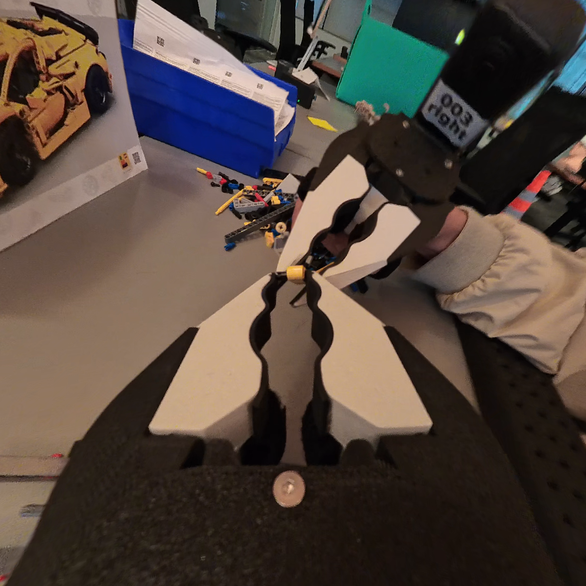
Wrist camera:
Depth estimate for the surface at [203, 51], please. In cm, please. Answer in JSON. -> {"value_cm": 47.2}
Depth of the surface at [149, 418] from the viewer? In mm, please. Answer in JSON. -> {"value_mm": 65}
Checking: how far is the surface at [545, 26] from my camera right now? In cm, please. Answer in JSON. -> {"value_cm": 11.5}
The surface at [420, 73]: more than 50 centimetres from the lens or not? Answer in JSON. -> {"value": true}
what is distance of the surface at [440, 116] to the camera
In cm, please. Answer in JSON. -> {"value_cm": 18.1}
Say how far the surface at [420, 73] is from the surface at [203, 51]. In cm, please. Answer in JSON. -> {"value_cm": 95.9}
